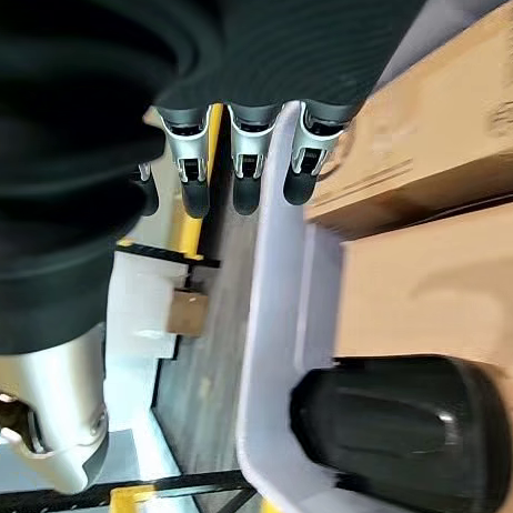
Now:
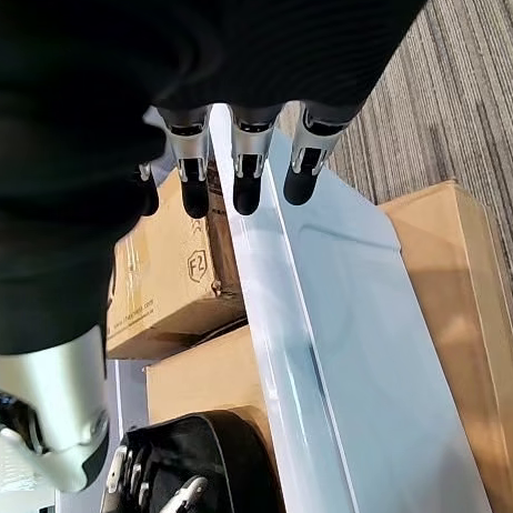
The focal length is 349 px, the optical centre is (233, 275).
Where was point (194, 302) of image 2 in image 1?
[484, 159]
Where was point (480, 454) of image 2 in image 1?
out of view
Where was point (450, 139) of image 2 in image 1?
out of view
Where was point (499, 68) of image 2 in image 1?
out of view
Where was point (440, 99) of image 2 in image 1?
out of view
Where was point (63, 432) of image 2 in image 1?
on the gripper
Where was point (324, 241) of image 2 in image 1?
out of view
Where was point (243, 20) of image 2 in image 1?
on the gripper
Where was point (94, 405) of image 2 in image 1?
on the gripper
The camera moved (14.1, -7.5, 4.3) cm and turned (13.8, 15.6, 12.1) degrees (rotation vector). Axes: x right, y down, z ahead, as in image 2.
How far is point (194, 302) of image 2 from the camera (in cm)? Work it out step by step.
Same point in image 1: (484, 159)
Lens distortion: small
Without the rotation = (484, 159) rotated by (-13.8, -15.6, -12.1) degrees = (336, 224)
Parallax in x = 336 − 194 = 142 px
Pixels from centre = 336 − 233 = 103 px
Depth = (focal length × move right − pixels from centre × move ahead) / parallax = (349 × 14.1 − 103 × 4.3) / 142 = (4920.9 − 442.9) / 142 = 4478 / 142 = 31.5 cm
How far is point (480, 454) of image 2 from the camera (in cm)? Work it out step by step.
Same point in image 1: out of view, so can't triangulate
Depth ≈ 35.8 cm
